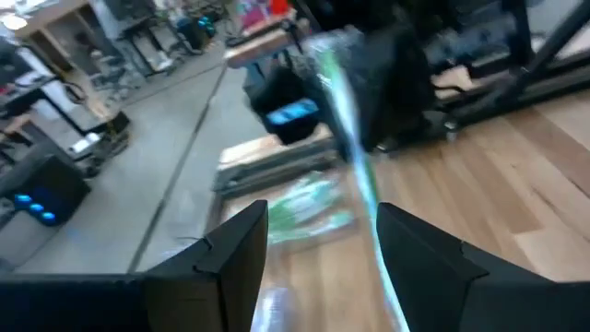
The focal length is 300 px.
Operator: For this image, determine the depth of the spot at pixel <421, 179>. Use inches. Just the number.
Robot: 17.3
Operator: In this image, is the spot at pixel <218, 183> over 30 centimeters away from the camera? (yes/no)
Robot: yes
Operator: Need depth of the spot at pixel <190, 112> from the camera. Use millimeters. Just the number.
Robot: 3599
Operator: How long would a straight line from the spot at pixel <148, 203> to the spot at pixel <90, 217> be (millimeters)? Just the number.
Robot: 696
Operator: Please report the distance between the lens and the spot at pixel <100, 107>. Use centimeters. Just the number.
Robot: 413.5
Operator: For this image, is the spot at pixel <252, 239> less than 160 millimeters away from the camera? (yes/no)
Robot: yes
